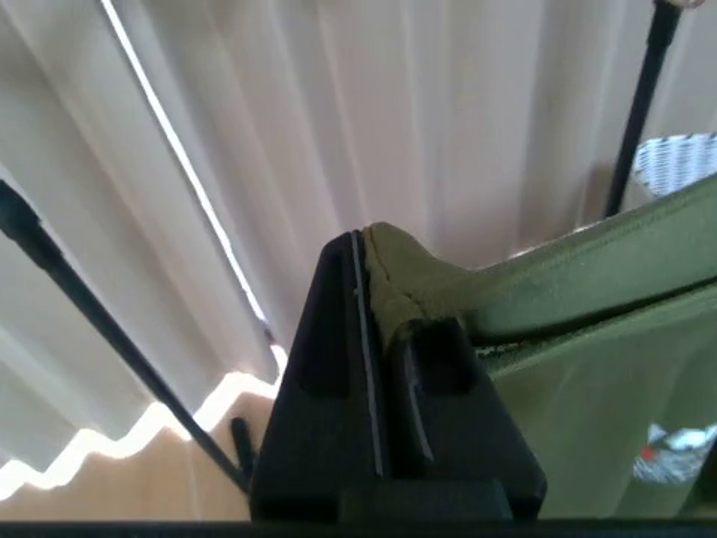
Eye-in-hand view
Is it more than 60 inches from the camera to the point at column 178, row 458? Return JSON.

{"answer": false}

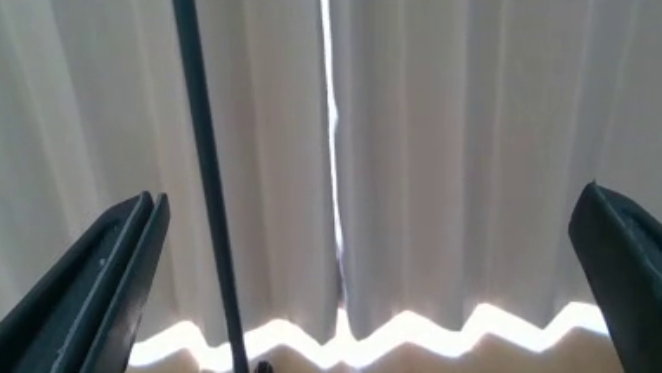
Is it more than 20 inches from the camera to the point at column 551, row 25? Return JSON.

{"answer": true}

